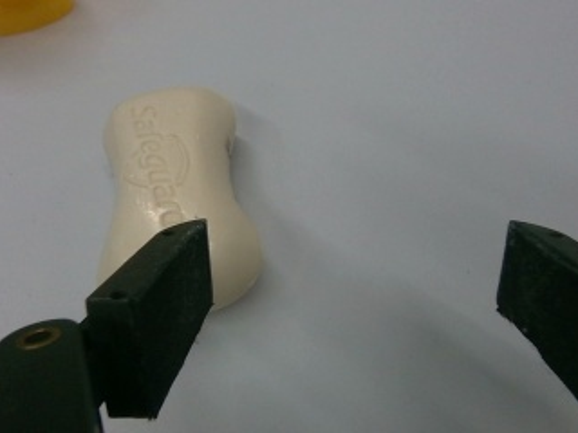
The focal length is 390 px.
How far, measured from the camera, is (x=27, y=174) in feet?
0.587

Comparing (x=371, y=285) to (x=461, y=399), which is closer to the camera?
(x=461, y=399)

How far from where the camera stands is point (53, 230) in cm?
16.3

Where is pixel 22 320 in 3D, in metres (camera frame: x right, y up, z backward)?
(-0.093, -0.036, -0.144)

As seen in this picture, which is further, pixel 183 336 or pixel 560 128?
pixel 560 128

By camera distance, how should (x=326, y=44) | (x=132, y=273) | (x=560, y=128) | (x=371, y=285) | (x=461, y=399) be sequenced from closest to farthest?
1. (x=132, y=273)
2. (x=461, y=399)
3. (x=371, y=285)
4. (x=560, y=128)
5. (x=326, y=44)

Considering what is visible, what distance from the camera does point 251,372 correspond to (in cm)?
12.7

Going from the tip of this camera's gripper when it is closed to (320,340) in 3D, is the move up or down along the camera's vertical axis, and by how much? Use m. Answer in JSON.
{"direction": "down", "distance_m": 0.034}

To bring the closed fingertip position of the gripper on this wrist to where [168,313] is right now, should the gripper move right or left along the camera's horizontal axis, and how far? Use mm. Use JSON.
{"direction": "left", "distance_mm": 40}

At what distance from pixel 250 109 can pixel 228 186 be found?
0.062 m

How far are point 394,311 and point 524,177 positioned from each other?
79mm

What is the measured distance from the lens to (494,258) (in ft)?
0.448

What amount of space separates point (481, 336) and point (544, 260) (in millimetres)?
58

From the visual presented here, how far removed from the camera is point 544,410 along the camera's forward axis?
0.366ft

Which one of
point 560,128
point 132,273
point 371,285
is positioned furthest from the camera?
point 560,128

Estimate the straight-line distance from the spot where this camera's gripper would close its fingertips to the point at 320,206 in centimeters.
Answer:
4.5

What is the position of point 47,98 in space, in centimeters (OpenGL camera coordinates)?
(-11.9, 5.9, -20.3)

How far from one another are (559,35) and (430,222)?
0.450 feet

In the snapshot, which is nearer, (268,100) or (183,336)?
(183,336)

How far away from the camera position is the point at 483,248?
5.47 inches

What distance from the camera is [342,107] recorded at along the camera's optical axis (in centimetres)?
18.0

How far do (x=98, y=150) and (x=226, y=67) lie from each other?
0.240ft

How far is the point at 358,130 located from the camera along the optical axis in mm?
173

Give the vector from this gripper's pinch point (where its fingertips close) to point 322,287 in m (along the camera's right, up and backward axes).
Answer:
(-0.006, -0.019, -0.027)

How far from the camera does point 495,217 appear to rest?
145 mm

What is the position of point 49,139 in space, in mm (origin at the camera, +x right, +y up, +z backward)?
(-109, 35, -188)

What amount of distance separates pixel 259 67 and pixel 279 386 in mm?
150
